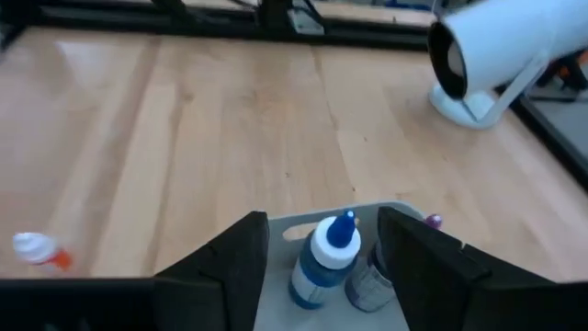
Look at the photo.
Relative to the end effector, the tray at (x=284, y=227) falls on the left.
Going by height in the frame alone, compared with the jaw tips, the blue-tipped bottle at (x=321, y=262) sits lower.
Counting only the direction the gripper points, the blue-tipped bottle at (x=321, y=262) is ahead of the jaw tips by 46 millimetres.
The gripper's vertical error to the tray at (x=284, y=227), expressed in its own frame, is 52 millimetres down.
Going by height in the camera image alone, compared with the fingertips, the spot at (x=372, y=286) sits lower.
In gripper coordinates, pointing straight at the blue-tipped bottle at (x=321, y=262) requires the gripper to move down.
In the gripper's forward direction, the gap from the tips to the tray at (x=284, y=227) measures 78 millimetres.
